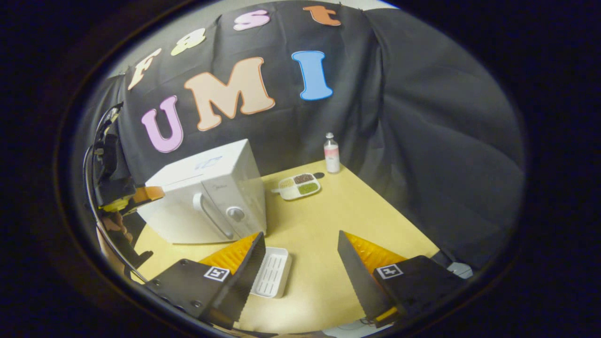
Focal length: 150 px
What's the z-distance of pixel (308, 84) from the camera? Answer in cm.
55.9 cm from the camera.
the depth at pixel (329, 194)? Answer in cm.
Its depth is about 52.6 cm.
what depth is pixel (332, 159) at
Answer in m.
Looks like 0.607 m.
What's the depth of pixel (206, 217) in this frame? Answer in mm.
About 280 mm.
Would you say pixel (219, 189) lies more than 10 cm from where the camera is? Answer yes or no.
yes
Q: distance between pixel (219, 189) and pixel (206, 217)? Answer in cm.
They're about 8.8 cm apart.
